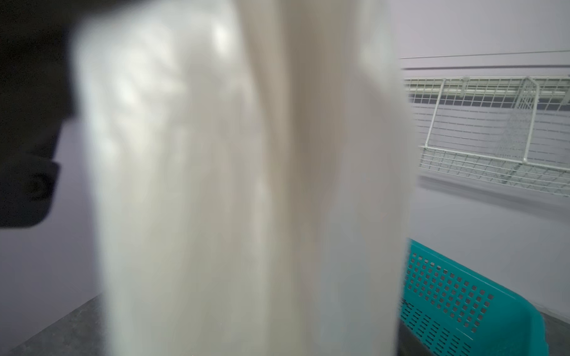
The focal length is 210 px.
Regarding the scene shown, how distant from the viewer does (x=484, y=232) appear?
1.512 ft

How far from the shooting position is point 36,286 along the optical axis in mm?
406

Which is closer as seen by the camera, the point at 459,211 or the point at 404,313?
the point at 404,313

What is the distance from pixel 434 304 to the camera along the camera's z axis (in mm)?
416

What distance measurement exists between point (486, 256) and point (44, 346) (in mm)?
896

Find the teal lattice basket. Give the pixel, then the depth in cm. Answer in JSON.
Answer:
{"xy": [451, 301], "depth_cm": 39.4}

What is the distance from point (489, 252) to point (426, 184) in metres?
0.18

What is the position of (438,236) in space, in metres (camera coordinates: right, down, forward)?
(0.376, 0.133, 0.519)

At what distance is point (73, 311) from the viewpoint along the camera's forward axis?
441mm

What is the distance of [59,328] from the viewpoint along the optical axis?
1.355ft

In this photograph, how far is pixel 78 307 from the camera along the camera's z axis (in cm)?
44.8

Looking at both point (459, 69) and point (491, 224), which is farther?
point (491, 224)

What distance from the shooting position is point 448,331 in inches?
15.27

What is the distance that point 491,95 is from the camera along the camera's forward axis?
360 mm

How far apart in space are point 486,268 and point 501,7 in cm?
48.6

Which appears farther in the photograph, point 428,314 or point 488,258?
point 488,258

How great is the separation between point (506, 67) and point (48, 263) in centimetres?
90.6

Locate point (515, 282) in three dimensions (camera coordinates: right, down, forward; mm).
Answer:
(493, 210, 455)
